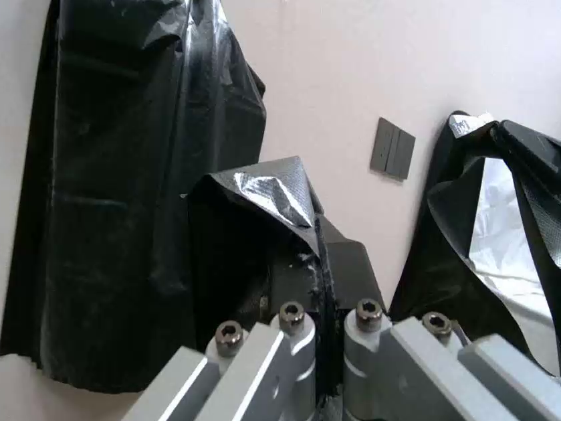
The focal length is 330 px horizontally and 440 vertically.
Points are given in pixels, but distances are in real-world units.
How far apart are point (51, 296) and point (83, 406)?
5.97 inches

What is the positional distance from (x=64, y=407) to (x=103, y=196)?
23.0 centimetres

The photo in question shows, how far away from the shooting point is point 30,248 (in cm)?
35.2

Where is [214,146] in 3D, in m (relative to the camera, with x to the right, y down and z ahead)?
(-0.081, -0.059, 0.404)

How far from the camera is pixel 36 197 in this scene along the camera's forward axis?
345 millimetres

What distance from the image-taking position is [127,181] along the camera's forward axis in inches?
13.95

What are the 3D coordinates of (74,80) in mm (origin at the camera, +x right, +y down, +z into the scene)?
(-206, -97, 327)

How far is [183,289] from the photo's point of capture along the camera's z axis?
0.389 m

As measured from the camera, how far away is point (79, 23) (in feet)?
1.036

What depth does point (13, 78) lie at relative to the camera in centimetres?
32.0

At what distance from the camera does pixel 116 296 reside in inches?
14.20

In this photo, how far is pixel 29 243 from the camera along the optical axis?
0.351 metres

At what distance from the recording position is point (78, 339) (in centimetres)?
36.1

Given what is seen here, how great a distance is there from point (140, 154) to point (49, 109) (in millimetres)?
93

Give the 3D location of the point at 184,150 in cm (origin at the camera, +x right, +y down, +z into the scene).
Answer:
(-11.2, -5.1, 38.0)

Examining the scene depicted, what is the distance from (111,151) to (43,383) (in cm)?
23.8

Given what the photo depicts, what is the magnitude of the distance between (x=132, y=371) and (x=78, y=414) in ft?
0.424

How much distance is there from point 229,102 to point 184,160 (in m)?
0.088
